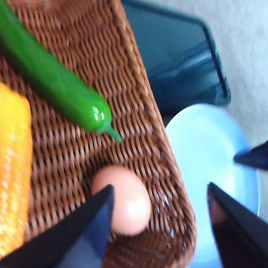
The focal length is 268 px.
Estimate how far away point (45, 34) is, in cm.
25.2
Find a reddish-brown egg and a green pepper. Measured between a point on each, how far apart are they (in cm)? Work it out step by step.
Reddish-brown egg: pixel (122, 200), depth ≈ 21.1 cm
Green pepper: pixel (45, 73), depth ≈ 21.0 cm
Gap across the image ≈ 11.6 cm
Depth gap = 21.1 - 21.0 = 0.1 cm
Straight-line distance = √(gap across the image² + depth gap²) = √(11.6² + 0.1²) = 11.6 cm
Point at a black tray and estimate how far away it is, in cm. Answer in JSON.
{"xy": [175, 55], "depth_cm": 39.7}
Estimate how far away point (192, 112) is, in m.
0.365
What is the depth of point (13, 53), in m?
0.205
